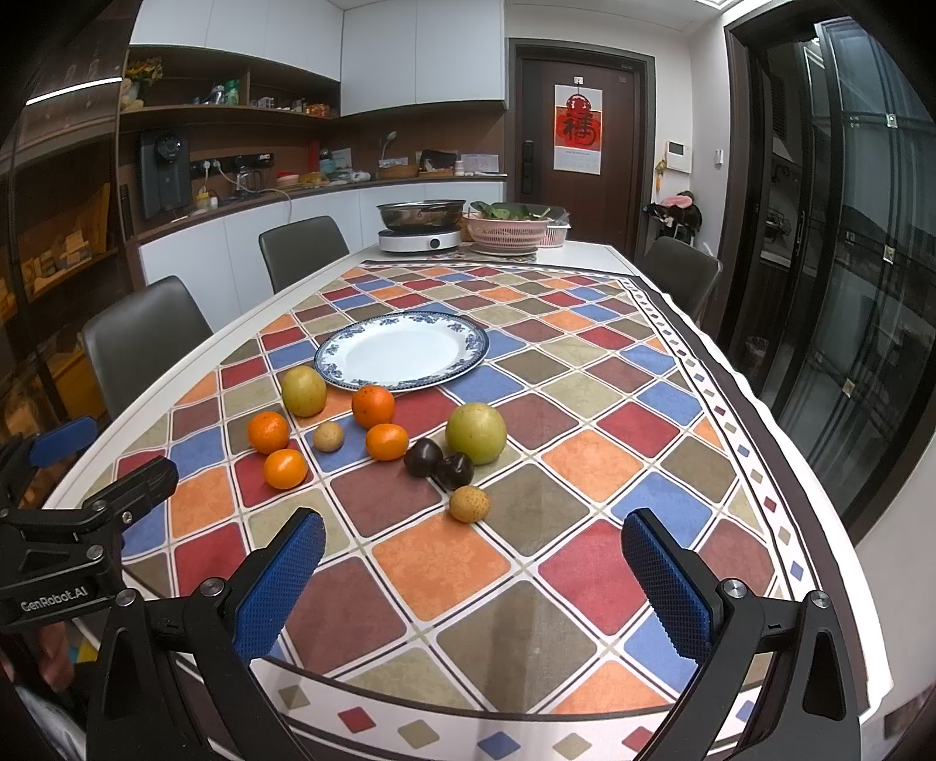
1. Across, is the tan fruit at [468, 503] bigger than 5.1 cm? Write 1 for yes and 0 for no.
0
